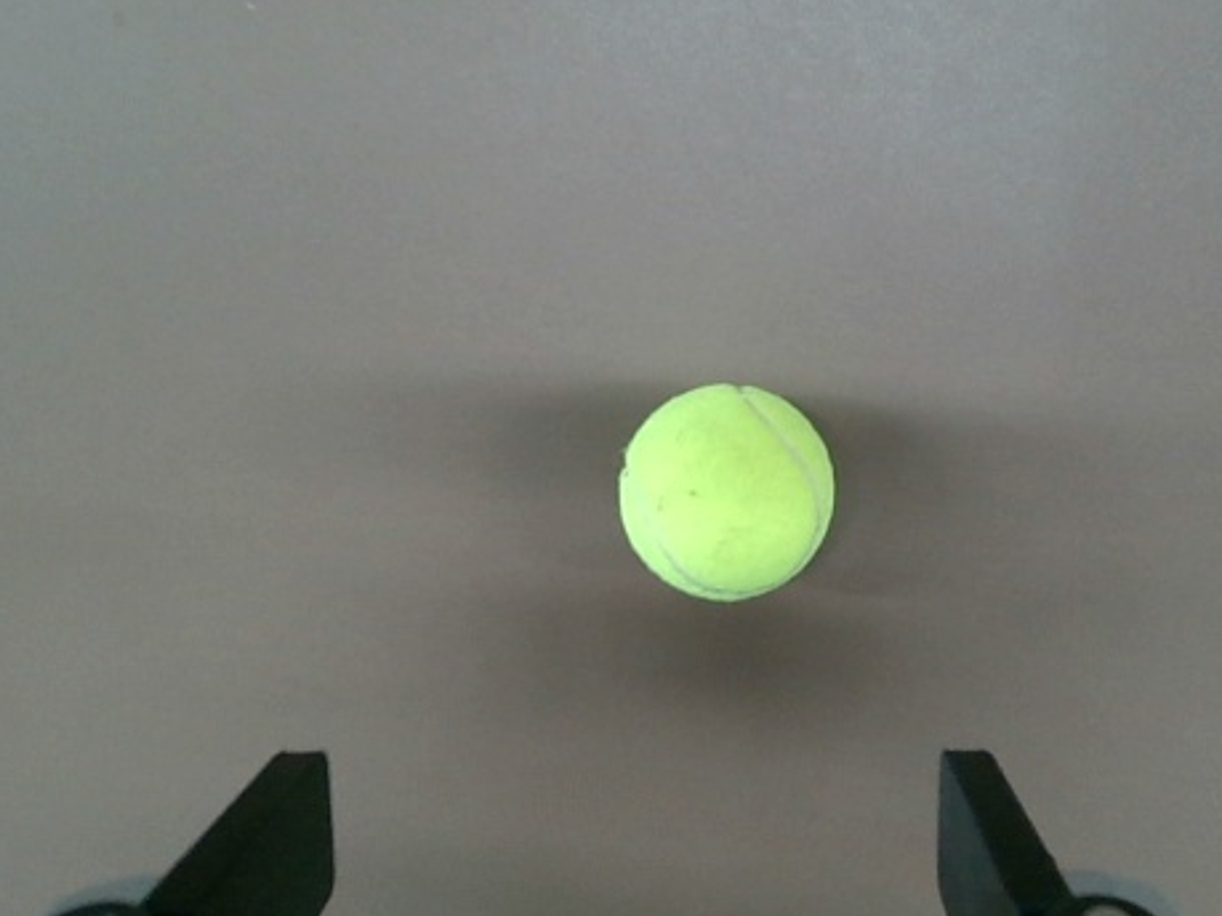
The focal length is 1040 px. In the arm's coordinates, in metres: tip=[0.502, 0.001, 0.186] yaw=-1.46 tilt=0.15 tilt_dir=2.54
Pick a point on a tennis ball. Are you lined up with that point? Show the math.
Tennis ball: pixel (728, 488)
Where the gripper would land: (712, 501)
Gap right in the picture: about 0.004 m
Gap up in the picture: about 0.004 m
Picture right, in the arm's axes = (cos(yaw), sin(yaw)) = (cos(-1.46), sin(-1.46)) = (0.111, -0.994)
Picture up, in the arm's axes = (-sin(yaw), cos(yaw)) = (0.994, 0.111)
Move = gap right * picture right + gap up * picture up = 0.004 * (0.111, -0.994) + 0.004 * (0.994, 0.111) = (0.004, -0.004) m
New position = tip + move = (0.502, 0.001) + (0.004, -0.004) = (0.506, -0.003) m
Distance to move = sqrt(0.004^2 + (-0.004)^2) = 0.006 m
Lined up (within 0.02 m)? 0.006 < 0.02, so yes
